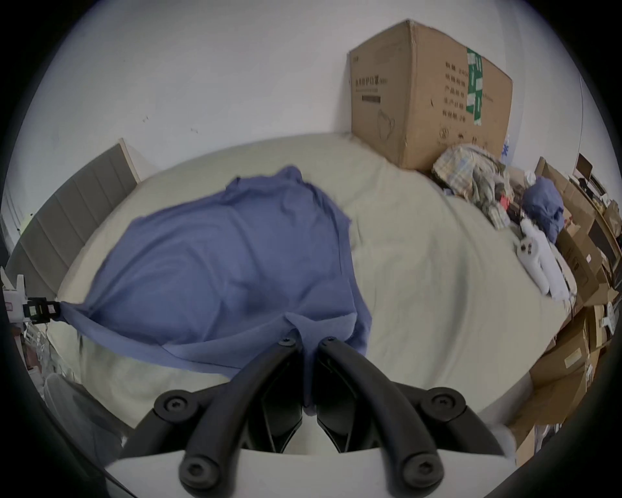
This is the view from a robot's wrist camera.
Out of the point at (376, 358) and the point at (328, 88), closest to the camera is the point at (376, 358).
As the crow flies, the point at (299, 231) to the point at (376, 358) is 20.4 cm.
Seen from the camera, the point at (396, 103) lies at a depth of 41.9 cm.
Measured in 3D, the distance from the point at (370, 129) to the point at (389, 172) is 33.9 cm.
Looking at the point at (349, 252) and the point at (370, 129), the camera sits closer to the point at (349, 252).
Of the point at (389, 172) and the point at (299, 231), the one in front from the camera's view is the point at (299, 231).
